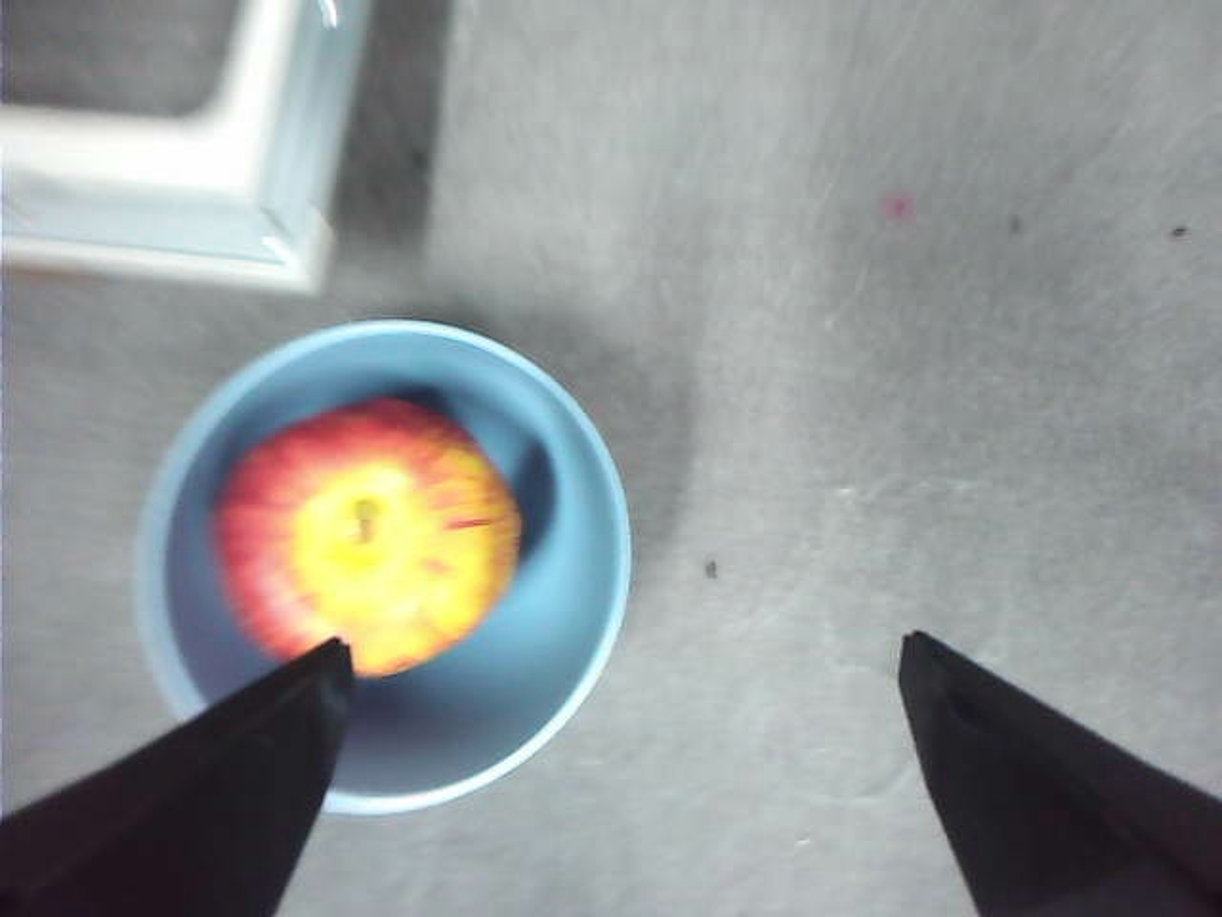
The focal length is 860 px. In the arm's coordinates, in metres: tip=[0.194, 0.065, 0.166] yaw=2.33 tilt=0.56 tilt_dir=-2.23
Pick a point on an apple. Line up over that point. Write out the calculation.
Apple: at (373, 533)
Going straight down, the gripper lands at: (667, 635)
Error right in the picture ≈ -0.069 m
Error up in the picture ≈ 0.025 m
Picture right, in the arm's axes = (cos(yaw), sin(yaw)) = (cos(2.33), sin(2.33)) = (-0.688, 0.725)
Picture up, in the arm's axes = (-sin(yaw), cos(yaw)) = (-0.725, -0.688)
Move = error right * picture right + error up * picture up = -0.069 * (-0.688, 0.725) + 0.025 * (-0.725, -0.688) = (0.029, -0.067) m
New position = tip + move = (0.194, 0.065) + (0.029, -0.067) = (0.223, -0.002) m
Distance to move = sqrt(0.029^2 + (-0.067)^2) = 0.073 m
Lined up to begin with (within 0.02 m)? 0.073 >= 0.02, so no
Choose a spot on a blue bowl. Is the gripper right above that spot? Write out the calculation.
Blue bowl: at (556, 690)
Going straight down, the gripper lands at: (667, 635)
Error right in the picture ≈ -0.025 m
Error up in the picture ≈ -0.012 m
Picture right, in the arm's axes = (cos(yaw), sin(yaw)) = (cos(2.33), sin(2.33)) = (-0.688, 0.725)
Picture up, in the arm's axes = (-sin(yaw), cos(yaw)) = (-0.725, -0.688)
Move = error right * picture right + error up * picture up = -0.025 * (-0.688, 0.725) + (-0.012) * (-0.725, -0.688) = (0.026, -0.010) m
New position = tip + move = (0.194, 0.065) + (0.026, -0.010) = (0.220, 0.055) m
Distance to move = sqrt(0.026^2 + (-0.010)^2) = 0.028 m
Lined up (within 0.02 m)? 0.028 >= 0.02, so no
